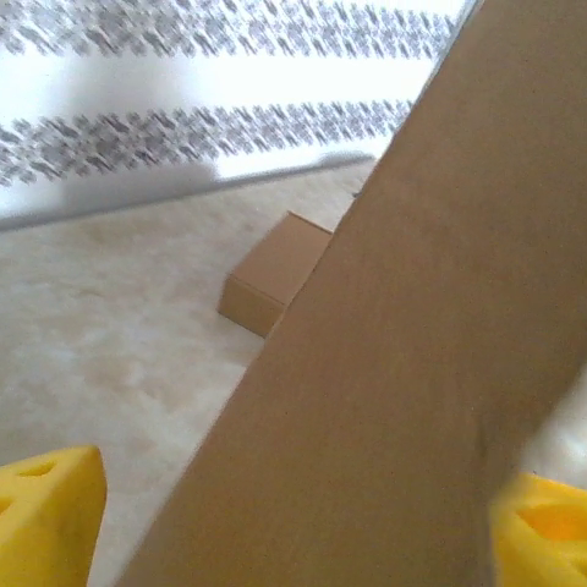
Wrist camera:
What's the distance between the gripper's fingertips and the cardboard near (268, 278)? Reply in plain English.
The gap is 38.3 centimetres.
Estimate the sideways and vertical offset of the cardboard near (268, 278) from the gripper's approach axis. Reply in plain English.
You'd move 0.8 centimetres right and 11.8 centimetres down.
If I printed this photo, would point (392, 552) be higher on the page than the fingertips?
No.
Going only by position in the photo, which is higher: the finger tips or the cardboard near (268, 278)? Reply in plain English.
In the photo, the cardboard near (268, 278) appears higher than the finger tips.
